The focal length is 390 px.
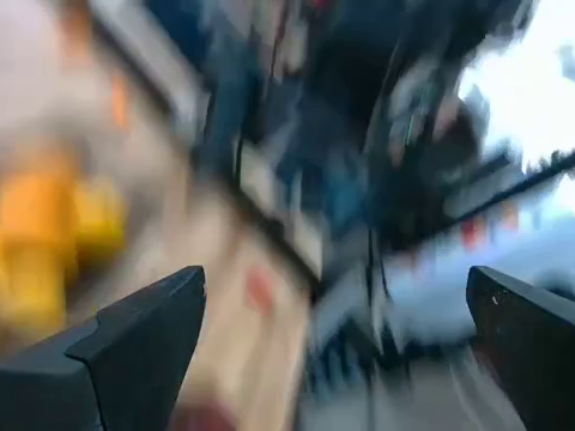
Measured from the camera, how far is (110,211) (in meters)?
0.411

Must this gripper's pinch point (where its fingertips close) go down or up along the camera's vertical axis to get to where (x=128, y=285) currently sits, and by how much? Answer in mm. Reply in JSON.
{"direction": "down", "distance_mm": 59}

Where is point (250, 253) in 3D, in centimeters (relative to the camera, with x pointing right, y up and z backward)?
(-6.3, -6.5, -67.8)

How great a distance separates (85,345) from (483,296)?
89 millimetres

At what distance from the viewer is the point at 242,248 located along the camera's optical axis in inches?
26.15

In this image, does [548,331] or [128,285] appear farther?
[128,285]

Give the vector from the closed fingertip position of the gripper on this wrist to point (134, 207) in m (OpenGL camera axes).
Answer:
(-0.215, 0.030, -0.410)

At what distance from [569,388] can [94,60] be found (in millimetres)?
695

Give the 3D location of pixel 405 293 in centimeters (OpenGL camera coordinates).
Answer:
(97.6, -64.8, -315.7)

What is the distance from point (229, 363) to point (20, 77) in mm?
434

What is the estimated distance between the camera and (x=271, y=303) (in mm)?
649

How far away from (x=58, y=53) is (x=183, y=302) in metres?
0.599

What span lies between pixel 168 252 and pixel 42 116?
0.219m

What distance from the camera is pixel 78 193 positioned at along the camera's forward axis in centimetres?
40.0

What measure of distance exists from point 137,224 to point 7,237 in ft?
0.613

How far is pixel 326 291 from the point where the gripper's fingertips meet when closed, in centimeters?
67.3

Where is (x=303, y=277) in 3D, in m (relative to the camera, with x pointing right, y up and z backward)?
(0.033, -0.122, -0.767)

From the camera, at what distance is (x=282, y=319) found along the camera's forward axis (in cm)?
65.1

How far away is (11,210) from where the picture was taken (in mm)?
329

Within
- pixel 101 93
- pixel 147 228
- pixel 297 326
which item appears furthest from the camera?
pixel 297 326

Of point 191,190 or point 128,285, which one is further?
point 191,190

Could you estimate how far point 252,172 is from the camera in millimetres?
800

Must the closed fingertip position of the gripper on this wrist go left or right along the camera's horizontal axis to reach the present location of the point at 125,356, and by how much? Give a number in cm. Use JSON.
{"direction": "left", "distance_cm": 4.3}

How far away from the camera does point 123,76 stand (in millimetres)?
647

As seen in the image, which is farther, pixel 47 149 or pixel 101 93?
pixel 101 93

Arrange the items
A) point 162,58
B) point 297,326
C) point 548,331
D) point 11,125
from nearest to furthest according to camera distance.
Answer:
point 548,331
point 11,125
point 297,326
point 162,58

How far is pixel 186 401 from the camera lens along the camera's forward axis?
423 millimetres
